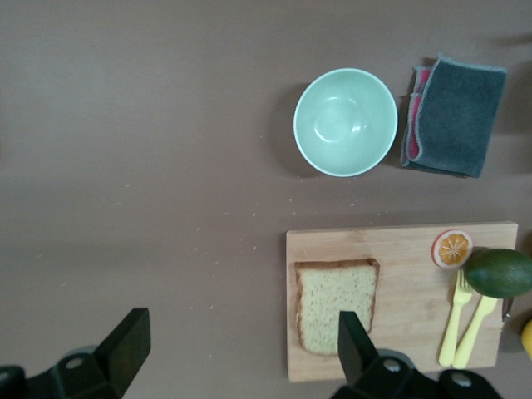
- Which of the gripper's sides, left or right, faces away from the avocado from the wrist camera's view?
= left
- Was the camera aimed too far left to have the avocado centred?
= yes
- Mirror this picture across its vertical midline: is the blue bowl @ (x=346, y=111) now left or right of centre?
= left
